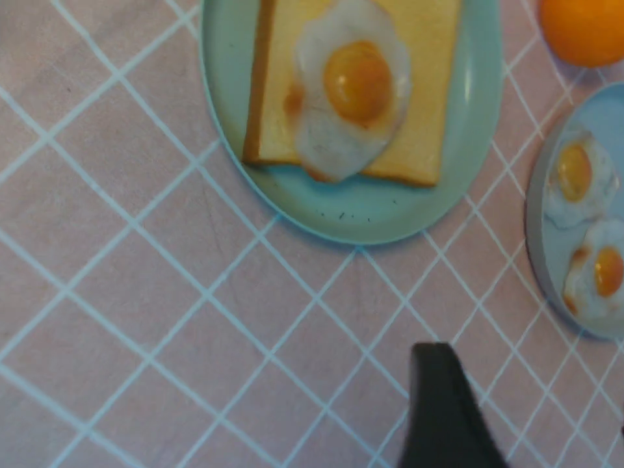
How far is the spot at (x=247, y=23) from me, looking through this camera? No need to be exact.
0.27 m

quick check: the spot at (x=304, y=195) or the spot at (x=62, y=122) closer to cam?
The spot at (x=62, y=122)

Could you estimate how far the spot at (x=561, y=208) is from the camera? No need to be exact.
0.40 m

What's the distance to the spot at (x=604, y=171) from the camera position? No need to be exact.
0.42 m

